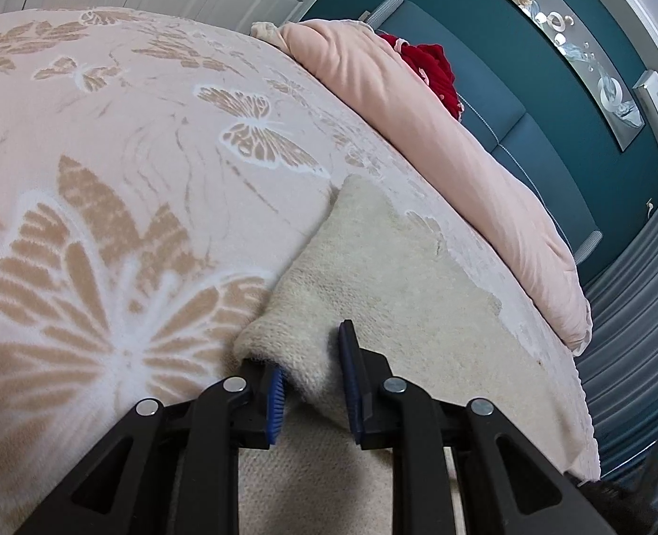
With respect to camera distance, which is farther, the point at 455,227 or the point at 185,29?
the point at 455,227

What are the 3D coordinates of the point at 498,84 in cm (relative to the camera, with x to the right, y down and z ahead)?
(94.2, -96.9, 114.6)

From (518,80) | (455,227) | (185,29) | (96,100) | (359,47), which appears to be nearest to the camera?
(96,100)

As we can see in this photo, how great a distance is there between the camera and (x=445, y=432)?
6.5 cm

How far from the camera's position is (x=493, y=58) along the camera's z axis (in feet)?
3.625

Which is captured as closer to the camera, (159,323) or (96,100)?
(159,323)

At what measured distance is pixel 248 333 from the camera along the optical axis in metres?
0.095

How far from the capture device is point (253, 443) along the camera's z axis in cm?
6.4

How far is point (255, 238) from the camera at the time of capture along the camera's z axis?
134mm

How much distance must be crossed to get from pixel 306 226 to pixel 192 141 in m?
0.085

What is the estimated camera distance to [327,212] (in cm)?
19.8

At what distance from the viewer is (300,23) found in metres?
0.575

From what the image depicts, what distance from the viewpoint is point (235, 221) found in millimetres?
131

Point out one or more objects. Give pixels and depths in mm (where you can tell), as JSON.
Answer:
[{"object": "rolled pink quilt", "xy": [455, 138], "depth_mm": 600}, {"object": "cream knitted garment", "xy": [389, 270], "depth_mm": 195}, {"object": "teal wall", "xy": [547, 77]}]

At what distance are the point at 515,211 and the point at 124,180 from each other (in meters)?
0.884

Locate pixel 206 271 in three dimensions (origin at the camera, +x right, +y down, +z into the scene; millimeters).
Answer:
(-47, 2, 105)

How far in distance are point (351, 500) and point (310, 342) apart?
6.5 cm

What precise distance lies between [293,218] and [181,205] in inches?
2.68
